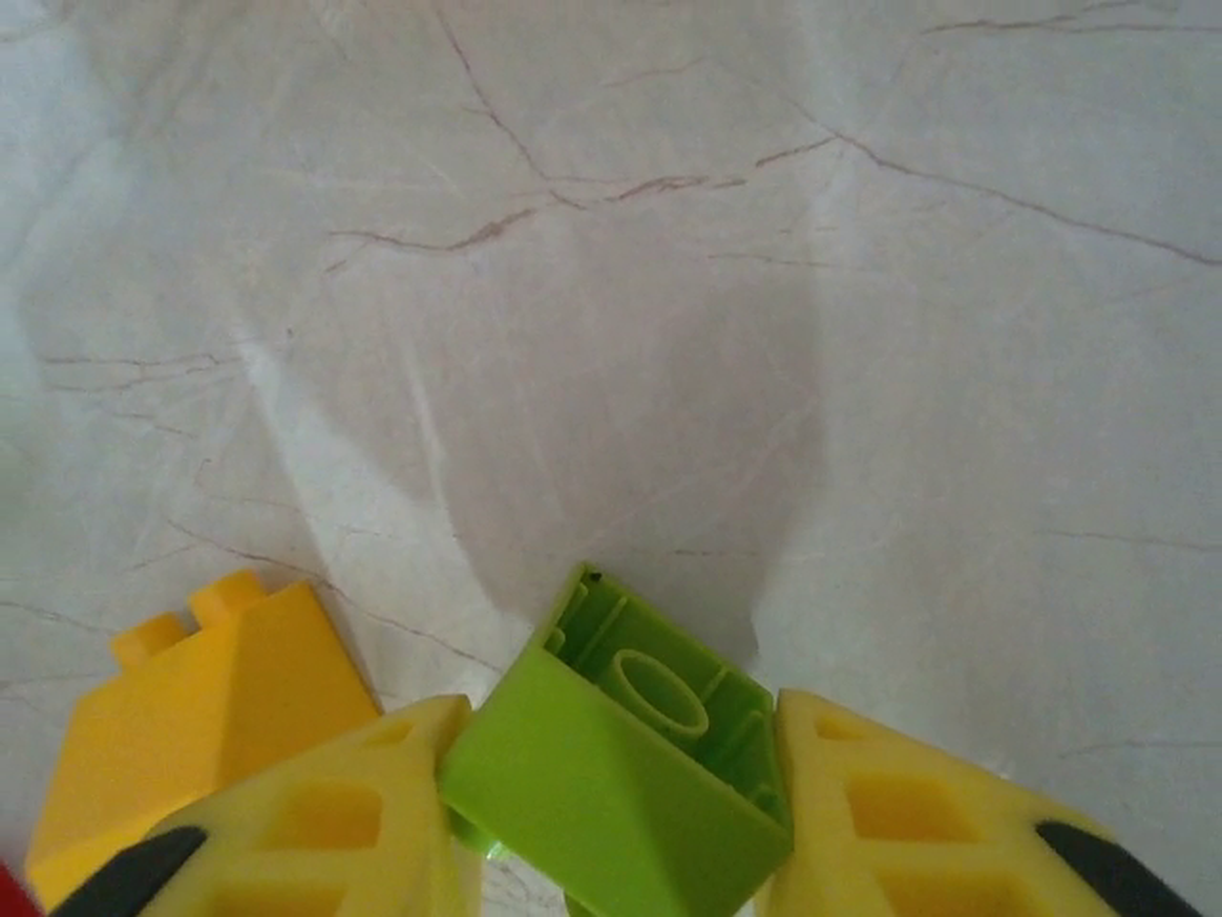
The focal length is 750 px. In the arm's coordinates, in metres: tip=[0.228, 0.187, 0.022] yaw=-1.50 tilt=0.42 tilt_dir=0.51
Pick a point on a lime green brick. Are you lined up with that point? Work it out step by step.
Lime green brick: at (619, 755)
Where the gripper would land: (614, 744)
Offset right in the image ≈ 0.005 m
Offset up in the image ≈ 0.010 m
Image right, in the arm's axes = (cos(yaw), sin(yaw)) = (cos(-1.50), sin(-1.50)) = (0.071, -0.997)
Image up, in the arm's axes = (-sin(yaw), cos(yaw)) = (0.997, 0.071)
Move = offset right × image right + offset up × image up = 0.005 × (0.071, -0.997) + 0.010 × (0.997, 0.071) = (0.010, -0.004) m
New position = tip + move = (0.228, 0.187) + (0.010, -0.004) = (0.238, 0.183) m
Length of the move = √(0.010² + (-0.004)²) = 0.011 m
Lined up (within 0.02 m)? 0.011 < 0.02, so yes
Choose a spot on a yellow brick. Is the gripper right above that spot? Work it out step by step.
Yellow brick: at (210, 698)
Where the gripper would land: (614, 744)
Offset right in the image ≈ -0.048 m
Offset up in the image ≈ 0.006 m
Image right, in the arm's axes = (cos(yaw), sin(yaw)) = (cos(-1.50), sin(-1.50)) = (0.071, -0.997)
Image up, in the arm's axes = (-sin(yaw), cos(yaw)) = (0.997, 0.071)
Move = offset right × image right + offset up × image up = -0.048 × (0.071, -0.997) + 0.006 × (0.997, 0.071) = (0.003, 0.048) m
New position = tip + move = (0.228, 0.187) + (0.003, 0.048) = (0.231, 0.235) m
Length of the move = √(0.003² + 0.048²) = 0.048 m
Lined up (within 0.02 m)? 0.048 ≥ 0.02, so no
